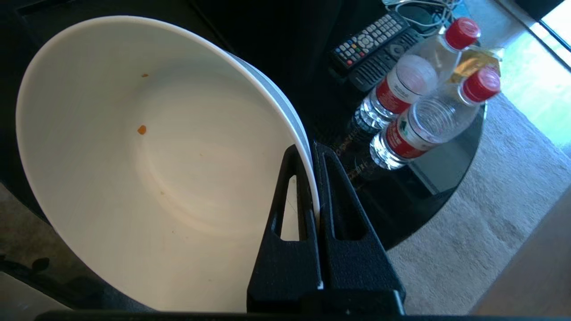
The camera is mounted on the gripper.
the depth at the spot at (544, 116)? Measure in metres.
around 1.198 metres
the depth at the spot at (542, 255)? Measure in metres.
around 0.961 metres
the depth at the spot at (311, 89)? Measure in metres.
around 0.488 metres
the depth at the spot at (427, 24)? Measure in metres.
around 0.571 metres
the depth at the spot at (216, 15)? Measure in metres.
around 0.505 metres
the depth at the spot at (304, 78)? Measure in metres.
around 0.494 metres
